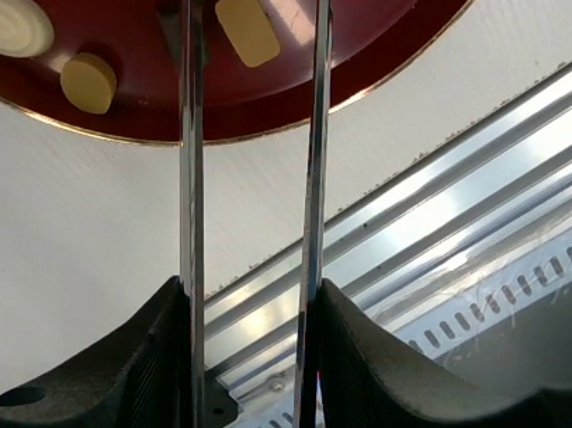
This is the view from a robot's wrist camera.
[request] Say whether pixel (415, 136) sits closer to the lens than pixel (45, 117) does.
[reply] No.
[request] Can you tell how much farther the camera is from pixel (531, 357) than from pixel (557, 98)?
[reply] 3.4 inches.
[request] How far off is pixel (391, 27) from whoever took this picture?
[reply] 10.1 inches.
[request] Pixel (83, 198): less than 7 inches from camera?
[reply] No.
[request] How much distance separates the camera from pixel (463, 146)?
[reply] 11.7 inches.
